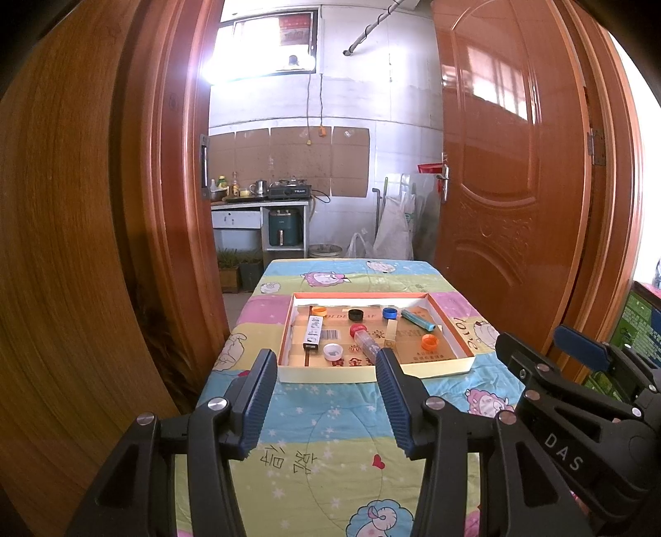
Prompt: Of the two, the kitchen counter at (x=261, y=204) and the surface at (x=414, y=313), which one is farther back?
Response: the kitchen counter at (x=261, y=204)

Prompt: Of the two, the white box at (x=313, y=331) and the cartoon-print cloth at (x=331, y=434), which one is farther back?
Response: the white box

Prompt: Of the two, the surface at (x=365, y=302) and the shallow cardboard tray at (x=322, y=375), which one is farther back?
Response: the surface at (x=365, y=302)

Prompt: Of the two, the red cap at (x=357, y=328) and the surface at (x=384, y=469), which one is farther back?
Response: the red cap at (x=357, y=328)

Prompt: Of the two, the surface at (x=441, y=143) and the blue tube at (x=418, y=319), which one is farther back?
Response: the surface at (x=441, y=143)

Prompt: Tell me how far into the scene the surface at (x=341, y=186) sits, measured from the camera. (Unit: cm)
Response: ~215.3 centimetres

